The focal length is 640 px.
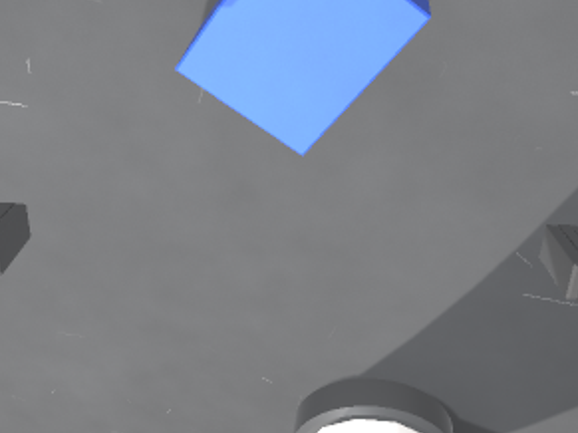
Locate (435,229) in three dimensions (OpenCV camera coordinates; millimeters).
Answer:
(64, 5, 280)

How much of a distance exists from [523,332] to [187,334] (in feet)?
0.556

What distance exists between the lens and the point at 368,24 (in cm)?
18.6

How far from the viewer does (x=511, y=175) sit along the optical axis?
0.259 metres

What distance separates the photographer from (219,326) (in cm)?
33.6

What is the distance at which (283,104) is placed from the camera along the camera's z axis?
0.677 ft

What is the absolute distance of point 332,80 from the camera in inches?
7.84

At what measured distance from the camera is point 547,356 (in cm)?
32.2

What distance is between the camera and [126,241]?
0.305m

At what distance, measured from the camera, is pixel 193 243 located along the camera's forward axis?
30.1cm

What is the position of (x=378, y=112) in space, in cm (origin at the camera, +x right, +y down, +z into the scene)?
(3.5, -4.1, 24.7)
